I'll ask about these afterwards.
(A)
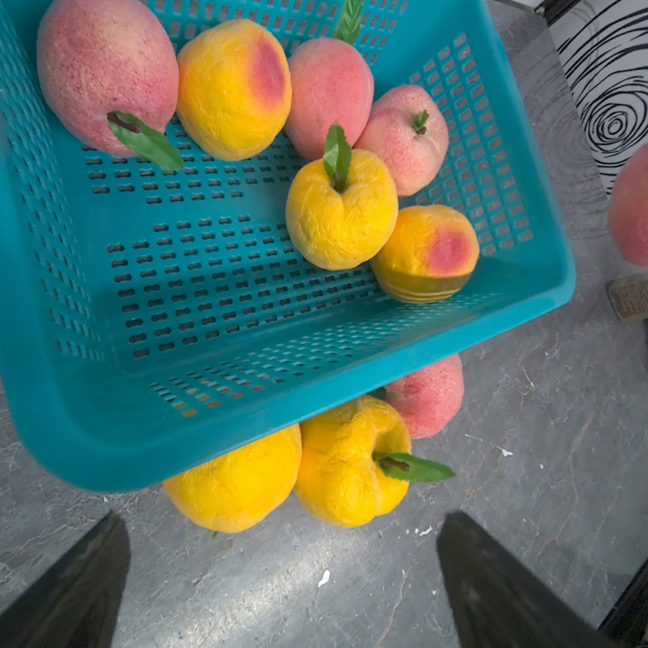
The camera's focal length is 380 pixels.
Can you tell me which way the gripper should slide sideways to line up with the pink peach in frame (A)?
left
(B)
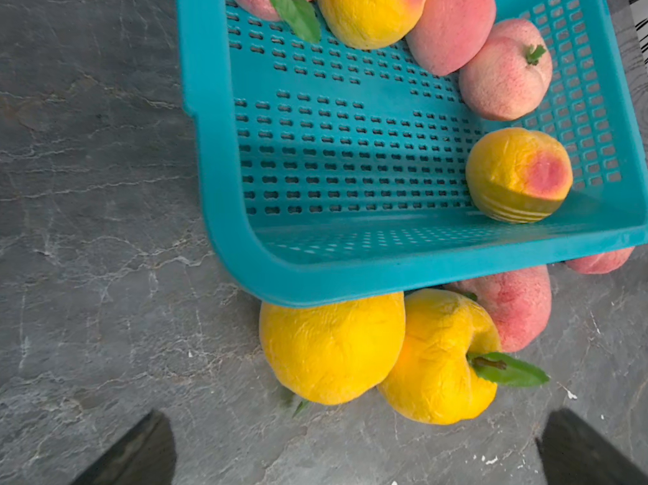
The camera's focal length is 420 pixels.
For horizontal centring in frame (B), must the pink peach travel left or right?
left
